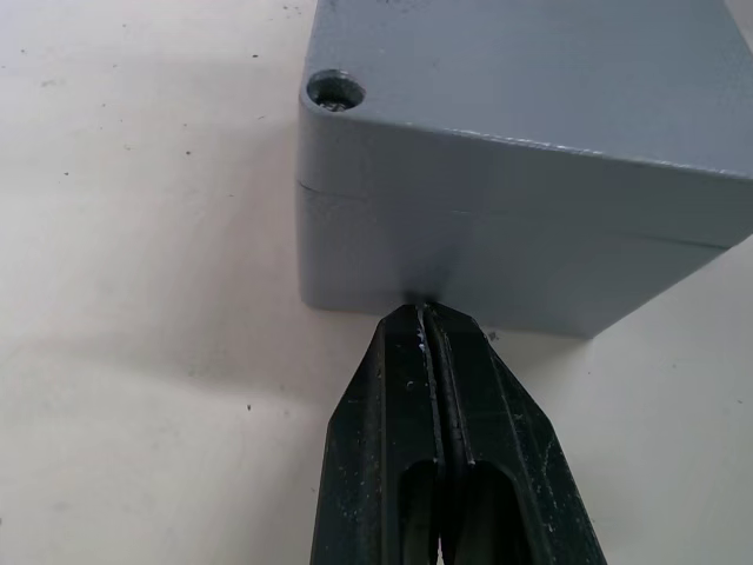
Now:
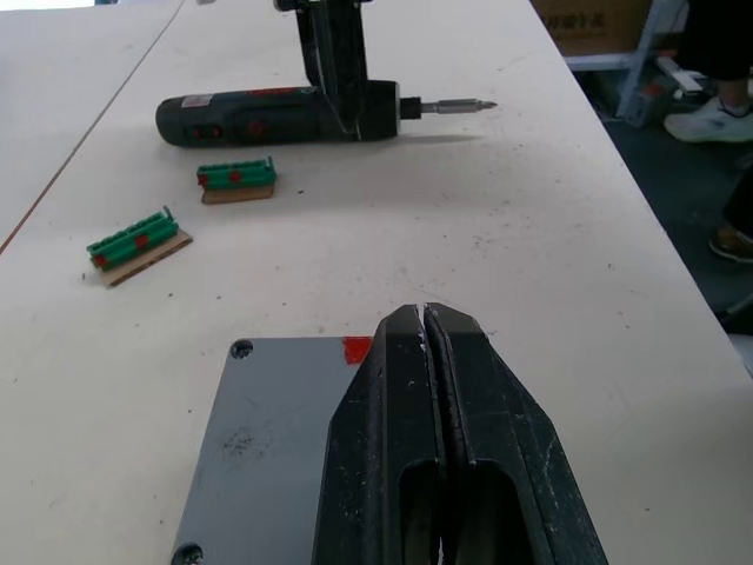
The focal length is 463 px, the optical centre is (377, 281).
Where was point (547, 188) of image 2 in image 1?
out of view
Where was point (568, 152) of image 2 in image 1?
out of view
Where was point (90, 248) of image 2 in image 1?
out of view
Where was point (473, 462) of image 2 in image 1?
on the gripper
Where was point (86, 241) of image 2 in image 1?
out of view
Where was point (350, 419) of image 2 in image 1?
on the gripper
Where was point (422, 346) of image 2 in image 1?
on the gripper
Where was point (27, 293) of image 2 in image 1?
out of view
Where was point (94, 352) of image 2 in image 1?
out of view
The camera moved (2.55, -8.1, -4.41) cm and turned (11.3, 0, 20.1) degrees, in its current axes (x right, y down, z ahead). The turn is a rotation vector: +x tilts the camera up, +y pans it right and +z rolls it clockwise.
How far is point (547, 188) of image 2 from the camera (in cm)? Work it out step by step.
Match in image 1: out of view, so can't triangulate
Depth ≈ 27.5 cm
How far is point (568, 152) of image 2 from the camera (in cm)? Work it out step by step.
Match in image 1: out of view, so can't triangulate
Depth ≈ 29.7 cm
